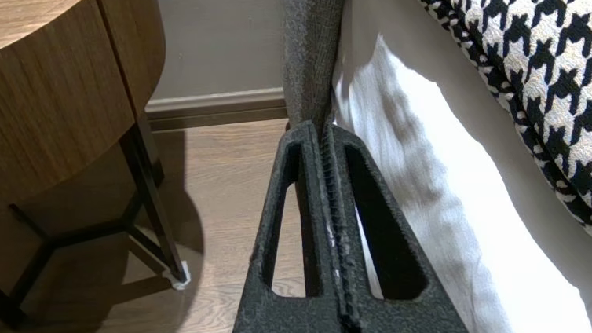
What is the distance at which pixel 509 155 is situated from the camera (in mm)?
300

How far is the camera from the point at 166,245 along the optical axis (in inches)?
29.83

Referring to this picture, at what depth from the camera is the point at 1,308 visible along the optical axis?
74.2 cm

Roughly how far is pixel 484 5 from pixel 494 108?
2.62 inches

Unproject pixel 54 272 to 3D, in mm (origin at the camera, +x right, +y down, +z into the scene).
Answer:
(-420, 186, 858)

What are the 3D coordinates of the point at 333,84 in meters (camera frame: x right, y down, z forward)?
(0.045, -0.098, 0.606)

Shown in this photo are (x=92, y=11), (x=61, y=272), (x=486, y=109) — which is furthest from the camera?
(x=61, y=272)

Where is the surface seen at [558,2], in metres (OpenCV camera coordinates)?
(0.127, -0.079, 0.248)

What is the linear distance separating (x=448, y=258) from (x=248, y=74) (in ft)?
2.35

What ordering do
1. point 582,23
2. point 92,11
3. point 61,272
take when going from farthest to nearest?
point 61,272, point 92,11, point 582,23

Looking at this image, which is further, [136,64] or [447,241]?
[136,64]

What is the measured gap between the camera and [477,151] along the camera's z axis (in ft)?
1.03

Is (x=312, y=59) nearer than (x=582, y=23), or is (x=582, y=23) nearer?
(x=582, y=23)

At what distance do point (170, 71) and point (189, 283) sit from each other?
0.40 meters

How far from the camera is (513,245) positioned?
0.953ft

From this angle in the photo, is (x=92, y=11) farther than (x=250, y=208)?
No

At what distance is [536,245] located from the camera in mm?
284

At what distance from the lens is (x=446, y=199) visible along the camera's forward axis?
32.1 cm

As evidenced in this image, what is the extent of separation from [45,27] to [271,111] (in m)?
0.73

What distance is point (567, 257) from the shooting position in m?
0.28

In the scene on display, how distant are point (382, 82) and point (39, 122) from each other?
0.29m

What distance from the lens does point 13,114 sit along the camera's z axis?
0.38 meters

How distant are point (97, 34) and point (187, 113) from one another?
25.24 inches
